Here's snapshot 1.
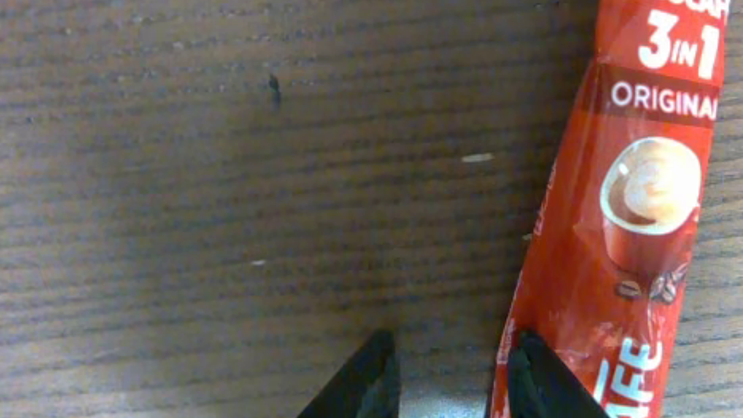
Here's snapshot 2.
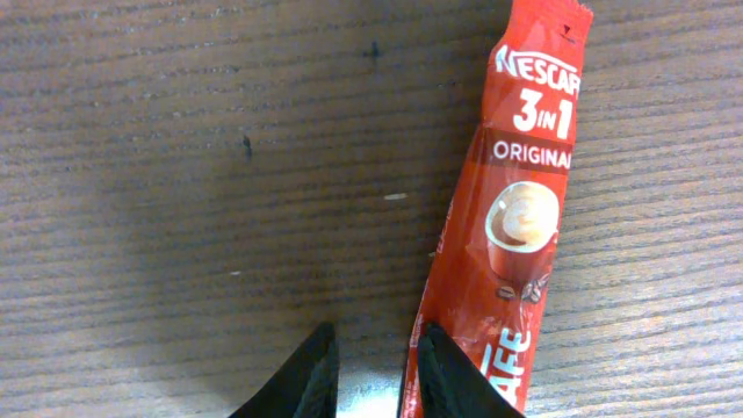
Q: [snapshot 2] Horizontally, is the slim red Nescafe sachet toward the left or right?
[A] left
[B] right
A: B
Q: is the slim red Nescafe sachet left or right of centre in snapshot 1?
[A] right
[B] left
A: A
